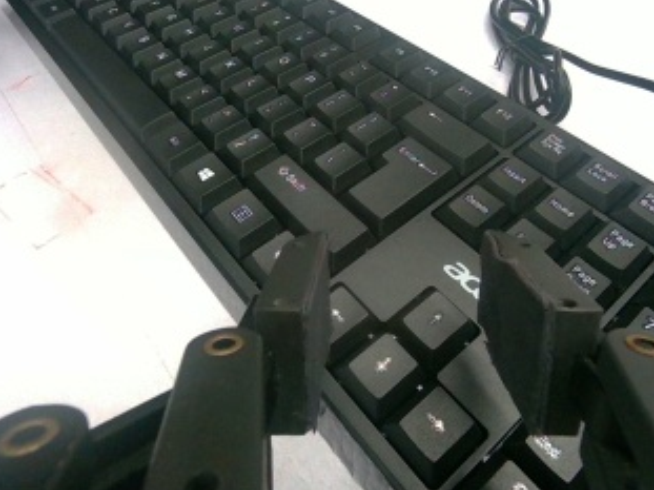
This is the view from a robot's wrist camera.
Camera-to-surface at (x=522, y=463) range, in cm? Leave out the unit.

10.2

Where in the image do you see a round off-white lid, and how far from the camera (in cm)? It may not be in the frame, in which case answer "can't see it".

can't see it

At which pixel can you see any arrow keys, and how far away, in cm? It may not be in the frame, in which case answer "can't see it".

(x=383, y=364), 11.6 cm

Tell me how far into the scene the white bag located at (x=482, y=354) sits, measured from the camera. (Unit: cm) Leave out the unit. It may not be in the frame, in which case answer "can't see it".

can't see it

distance from the keyboard located at (x=341, y=127) to the surface at (x=539, y=156), in cm? Leave out the unit. It may not be in the frame, in which case answer "can't see it".

7.2

